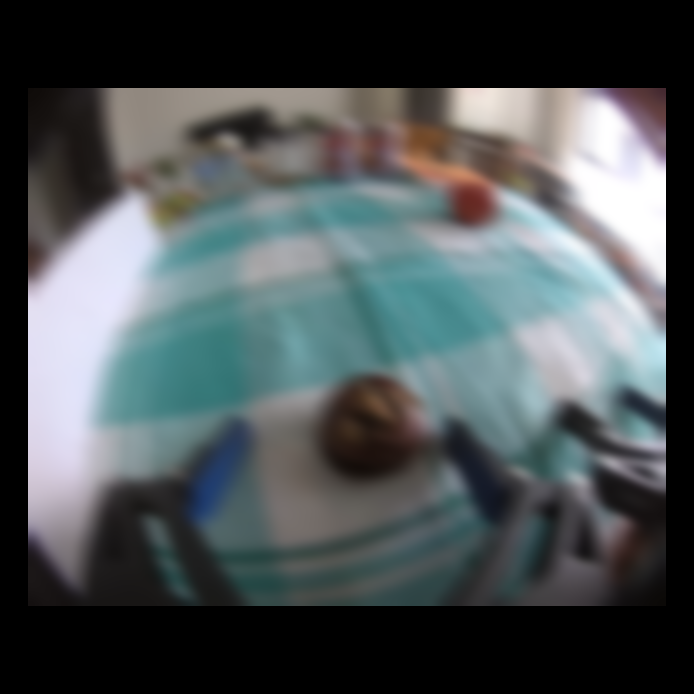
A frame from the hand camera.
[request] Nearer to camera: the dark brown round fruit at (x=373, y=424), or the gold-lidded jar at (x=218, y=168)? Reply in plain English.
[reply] the dark brown round fruit
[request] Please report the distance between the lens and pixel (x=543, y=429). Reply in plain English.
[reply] Estimated at 0.103 metres.
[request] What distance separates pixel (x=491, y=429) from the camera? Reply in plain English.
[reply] The depth is 0.108 metres.
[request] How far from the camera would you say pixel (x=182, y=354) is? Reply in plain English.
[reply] 0.141 metres or so.
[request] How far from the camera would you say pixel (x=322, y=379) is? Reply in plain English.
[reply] That's 0.129 metres.
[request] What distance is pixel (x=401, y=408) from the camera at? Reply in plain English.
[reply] It's 0.092 metres away.
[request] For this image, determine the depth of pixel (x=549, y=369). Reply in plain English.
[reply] It's 0.128 metres away.
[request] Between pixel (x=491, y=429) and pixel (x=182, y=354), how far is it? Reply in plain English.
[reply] It comes to 0.193 metres.
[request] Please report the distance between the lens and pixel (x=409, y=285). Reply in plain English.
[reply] I'd estimate 0.176 metres.
